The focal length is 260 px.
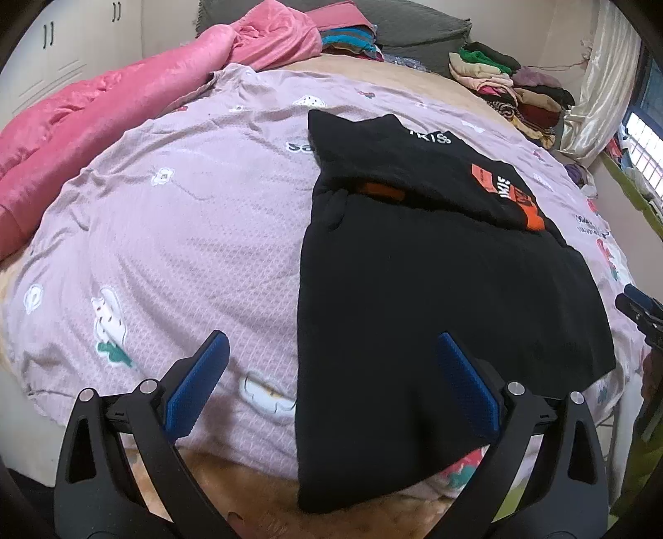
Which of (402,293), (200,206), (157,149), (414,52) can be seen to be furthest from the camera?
(414,52)

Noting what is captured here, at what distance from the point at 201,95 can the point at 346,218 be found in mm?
545

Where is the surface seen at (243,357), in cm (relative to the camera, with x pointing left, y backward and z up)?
(5.0, -13.4, -5.3)

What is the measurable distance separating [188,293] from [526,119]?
2141 millimetres

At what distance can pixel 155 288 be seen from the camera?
14.8cm

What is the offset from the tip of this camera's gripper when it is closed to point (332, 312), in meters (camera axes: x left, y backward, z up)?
(-0.001, -0.020, 0.006)

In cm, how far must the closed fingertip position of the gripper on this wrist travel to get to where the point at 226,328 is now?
6.5

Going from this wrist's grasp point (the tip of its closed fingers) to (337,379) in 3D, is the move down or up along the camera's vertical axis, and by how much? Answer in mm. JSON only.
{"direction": "down", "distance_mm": 29}

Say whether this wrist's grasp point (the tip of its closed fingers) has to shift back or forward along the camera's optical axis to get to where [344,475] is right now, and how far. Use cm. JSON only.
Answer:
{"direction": "back", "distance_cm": 3.1}

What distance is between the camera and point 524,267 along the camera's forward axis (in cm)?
22.3

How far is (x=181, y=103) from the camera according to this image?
1.339ft

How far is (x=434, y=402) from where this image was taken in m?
0.133

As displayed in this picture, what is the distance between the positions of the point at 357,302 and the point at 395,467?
0.352ft

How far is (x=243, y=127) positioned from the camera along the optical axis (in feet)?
1.038

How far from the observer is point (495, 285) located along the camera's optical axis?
201 millimetres

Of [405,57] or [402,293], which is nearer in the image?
[402,293]

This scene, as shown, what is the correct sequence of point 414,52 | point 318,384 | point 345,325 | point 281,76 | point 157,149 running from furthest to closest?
point 414,52, point 281,76, point 157,149, point 345,325, point 318,384

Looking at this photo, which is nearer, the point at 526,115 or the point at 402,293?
the point at 402,293

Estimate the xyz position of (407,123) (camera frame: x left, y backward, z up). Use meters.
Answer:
(-0.151, -0.433, 0.277)

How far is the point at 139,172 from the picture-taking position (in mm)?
250

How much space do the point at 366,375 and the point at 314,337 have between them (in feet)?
0.123

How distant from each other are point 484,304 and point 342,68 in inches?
43.64

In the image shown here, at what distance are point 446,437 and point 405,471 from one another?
0.116 feet

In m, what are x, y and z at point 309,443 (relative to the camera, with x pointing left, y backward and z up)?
(0.011, -0.107, -0.092)

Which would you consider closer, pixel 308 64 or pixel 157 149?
pixel 157 149

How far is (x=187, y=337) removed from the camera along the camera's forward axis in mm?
130

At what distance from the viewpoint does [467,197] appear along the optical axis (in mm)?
270
